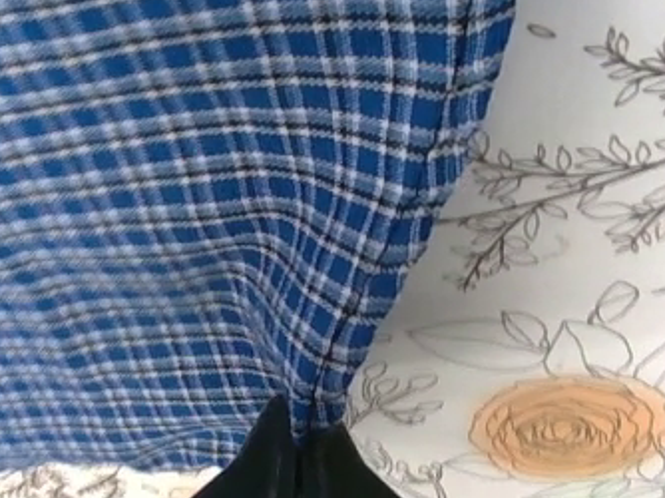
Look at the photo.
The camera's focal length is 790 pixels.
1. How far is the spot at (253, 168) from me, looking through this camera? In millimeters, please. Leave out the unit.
117
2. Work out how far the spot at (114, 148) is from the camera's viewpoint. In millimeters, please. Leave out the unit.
117
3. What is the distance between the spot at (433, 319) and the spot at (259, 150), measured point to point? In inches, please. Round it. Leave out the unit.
2
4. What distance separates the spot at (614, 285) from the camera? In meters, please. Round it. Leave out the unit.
0.13
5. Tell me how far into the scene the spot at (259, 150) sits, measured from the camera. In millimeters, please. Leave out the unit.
115
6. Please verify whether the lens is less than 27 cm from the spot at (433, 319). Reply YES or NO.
YES
